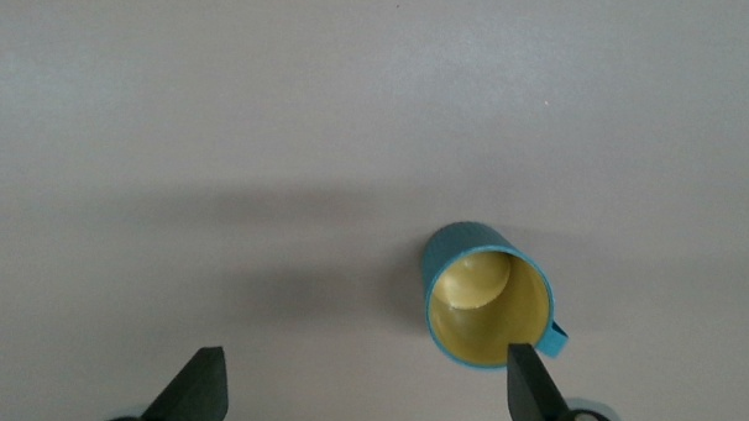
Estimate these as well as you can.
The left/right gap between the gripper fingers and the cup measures 3.3in right.
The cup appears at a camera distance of 15.2in.
